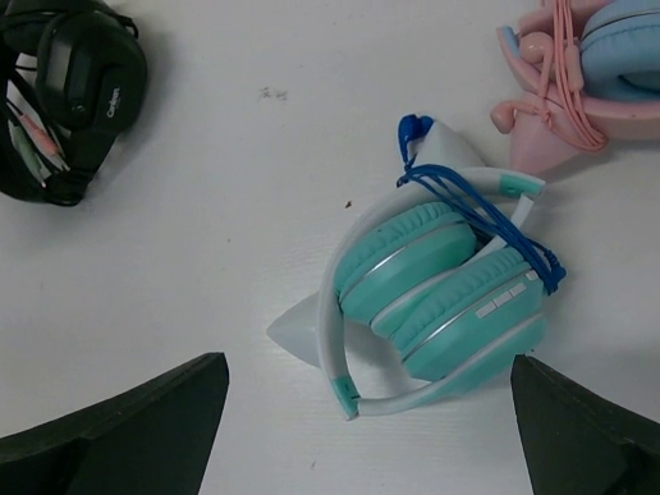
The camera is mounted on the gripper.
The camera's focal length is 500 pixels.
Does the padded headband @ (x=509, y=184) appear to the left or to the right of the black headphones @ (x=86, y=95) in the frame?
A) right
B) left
A)
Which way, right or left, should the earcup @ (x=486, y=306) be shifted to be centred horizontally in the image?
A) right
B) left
B)
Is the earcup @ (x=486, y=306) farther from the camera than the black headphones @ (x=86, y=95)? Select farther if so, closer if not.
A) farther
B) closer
B)
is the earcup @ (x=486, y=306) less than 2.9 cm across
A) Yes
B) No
B)
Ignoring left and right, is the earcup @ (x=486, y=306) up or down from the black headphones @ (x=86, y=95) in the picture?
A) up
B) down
B)
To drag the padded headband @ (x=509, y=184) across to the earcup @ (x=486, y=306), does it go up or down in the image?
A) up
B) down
B)
